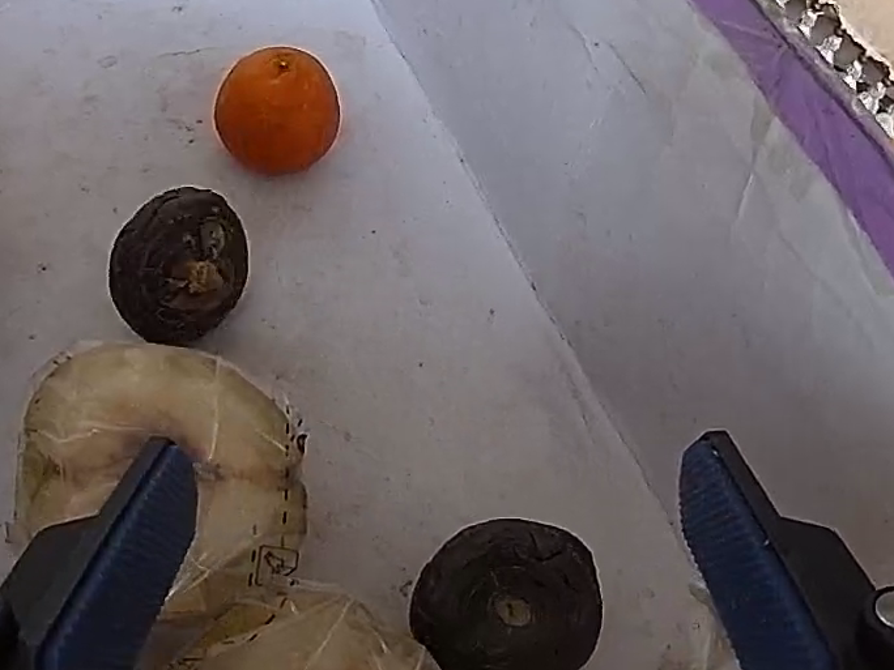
<question>If the box drawn around the small orange @ (280, 111) is expanded until it covers the dark wrinkled round fruit @ (505, 607) too, which vertical edge of the box stays where it was, the left or right one? Answer in JSON.</question>
<answer>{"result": "left"}</answer>
<question>Would shifting the dark wrinkled round fruit @ (505, 607) to the right, in the camera's view, reduce its clearance from the small orange @ (280, 111)? Answer in JSON.</question>
<answer>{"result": "no"}</answer>
